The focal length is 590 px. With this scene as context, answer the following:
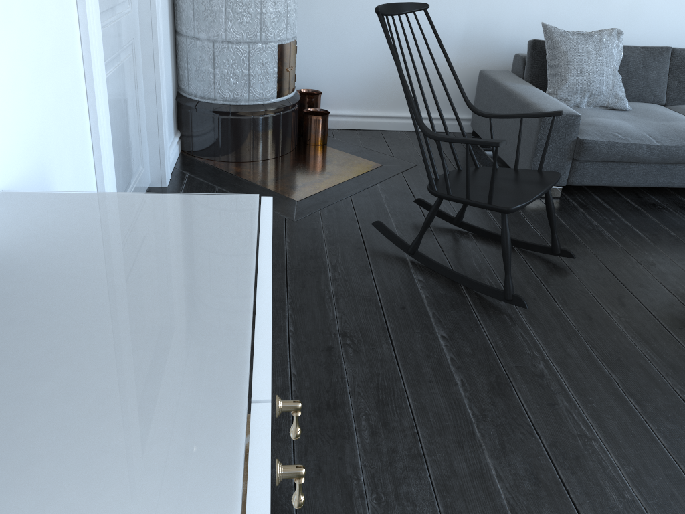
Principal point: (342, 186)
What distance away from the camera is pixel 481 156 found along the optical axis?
3782 millimetres

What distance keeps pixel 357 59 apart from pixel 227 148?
1150 mm

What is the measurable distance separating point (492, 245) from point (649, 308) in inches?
26.7

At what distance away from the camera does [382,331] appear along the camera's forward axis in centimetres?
204

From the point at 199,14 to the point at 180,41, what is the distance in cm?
24

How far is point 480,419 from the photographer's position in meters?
1.70

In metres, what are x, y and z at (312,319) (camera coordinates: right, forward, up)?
(-0.11, 2.08, -0.47)

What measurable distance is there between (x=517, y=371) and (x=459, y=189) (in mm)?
751

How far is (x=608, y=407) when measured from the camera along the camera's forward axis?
1.77 m

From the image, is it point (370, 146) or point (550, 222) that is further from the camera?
point (370, 146)

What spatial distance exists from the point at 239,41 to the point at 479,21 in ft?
5.56

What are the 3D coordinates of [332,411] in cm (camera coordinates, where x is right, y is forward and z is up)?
(-3, 169, -64)

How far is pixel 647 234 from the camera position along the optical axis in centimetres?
288

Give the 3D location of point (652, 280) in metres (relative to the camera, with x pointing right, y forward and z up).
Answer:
(1.31, 2.49, -0.39)

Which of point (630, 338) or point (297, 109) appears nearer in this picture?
point (630, 338)

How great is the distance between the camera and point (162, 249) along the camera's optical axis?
9914mm

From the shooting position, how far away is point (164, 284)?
9.71m

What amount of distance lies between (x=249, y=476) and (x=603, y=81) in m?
3.38

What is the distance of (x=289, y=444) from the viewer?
1569 mm

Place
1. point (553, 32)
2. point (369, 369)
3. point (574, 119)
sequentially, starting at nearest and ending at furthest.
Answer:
point (369, 369), point (574, 119), point (553, 32)

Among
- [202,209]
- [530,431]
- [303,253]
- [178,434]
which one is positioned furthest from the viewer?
[202,209]

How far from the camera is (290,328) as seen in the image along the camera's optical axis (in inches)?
79.7

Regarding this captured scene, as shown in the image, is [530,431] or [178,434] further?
[178,434]
